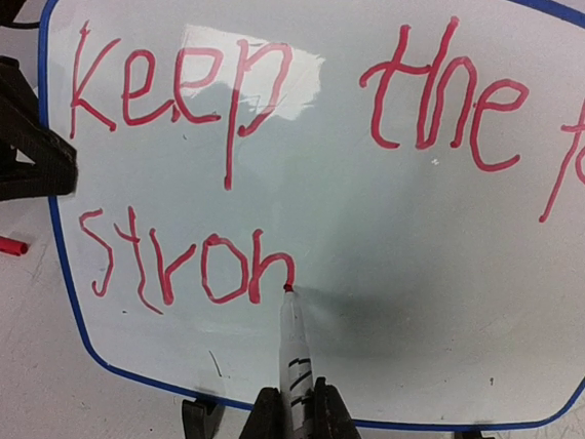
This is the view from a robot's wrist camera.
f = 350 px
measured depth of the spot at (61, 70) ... 5 inches
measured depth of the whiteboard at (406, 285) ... 5 inches
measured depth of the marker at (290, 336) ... 5 inches
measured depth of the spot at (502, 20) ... 4 inches
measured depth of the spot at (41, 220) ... 12 inches
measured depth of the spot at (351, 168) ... 5 inches
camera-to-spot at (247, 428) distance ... 3 inches
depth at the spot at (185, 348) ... 6 inches
